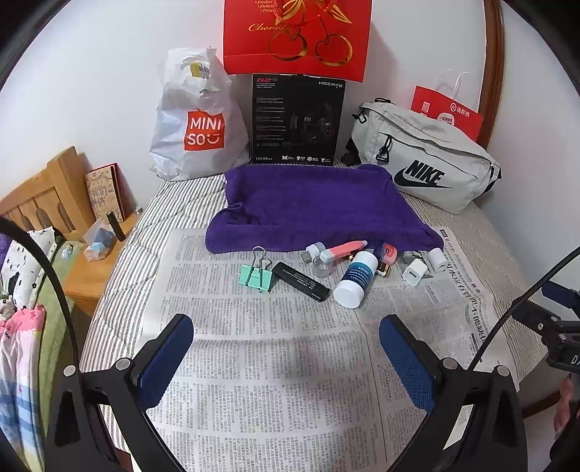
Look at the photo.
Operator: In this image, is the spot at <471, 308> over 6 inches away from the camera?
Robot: yes
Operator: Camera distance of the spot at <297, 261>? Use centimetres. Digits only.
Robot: 32
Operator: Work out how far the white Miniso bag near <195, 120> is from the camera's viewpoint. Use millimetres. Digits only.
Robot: 370
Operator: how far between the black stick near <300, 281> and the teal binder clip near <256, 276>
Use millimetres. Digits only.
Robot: 56
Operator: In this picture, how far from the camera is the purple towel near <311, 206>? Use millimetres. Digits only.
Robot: 404
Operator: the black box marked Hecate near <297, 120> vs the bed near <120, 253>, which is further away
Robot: black box marked Hecate
